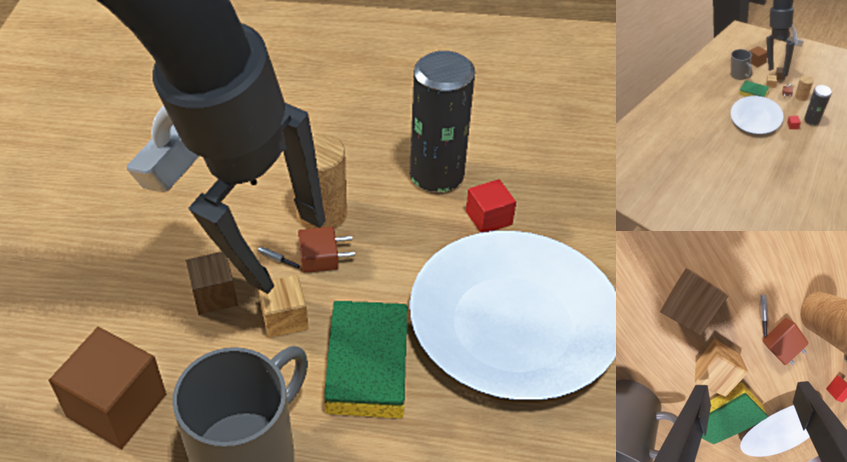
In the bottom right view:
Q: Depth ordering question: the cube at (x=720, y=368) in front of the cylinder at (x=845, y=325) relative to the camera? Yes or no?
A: no
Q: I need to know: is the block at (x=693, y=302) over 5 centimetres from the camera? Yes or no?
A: yes
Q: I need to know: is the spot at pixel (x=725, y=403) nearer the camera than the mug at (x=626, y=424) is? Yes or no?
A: no
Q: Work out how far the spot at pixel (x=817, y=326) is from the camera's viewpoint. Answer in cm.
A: 13.0 centimetres
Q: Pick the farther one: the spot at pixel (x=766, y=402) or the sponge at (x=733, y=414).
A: the spot at pixel (x=766, y=402)
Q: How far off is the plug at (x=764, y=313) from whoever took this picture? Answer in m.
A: 0.142 metres
